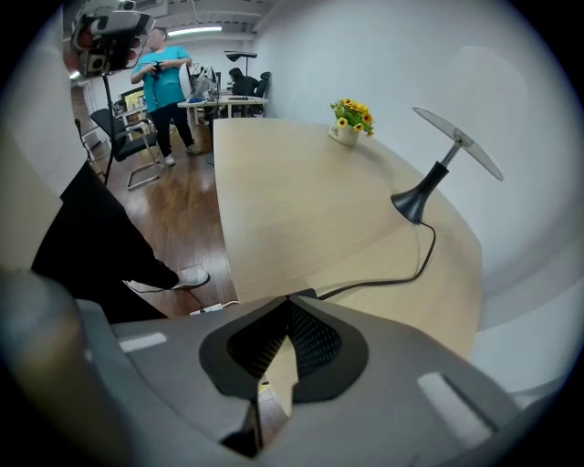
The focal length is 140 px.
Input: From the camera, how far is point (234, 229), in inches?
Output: Depth: 6.0 inches.
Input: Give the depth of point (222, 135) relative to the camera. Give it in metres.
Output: That's 0.325 metres.
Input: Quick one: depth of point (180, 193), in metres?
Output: That's 1.073 metres.
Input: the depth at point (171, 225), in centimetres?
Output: Estimated at 87.2 centimetres.
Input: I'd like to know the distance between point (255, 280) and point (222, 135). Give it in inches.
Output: Roughly 16.2 inches in a straight line.
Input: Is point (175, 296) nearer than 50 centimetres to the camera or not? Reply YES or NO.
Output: NO.
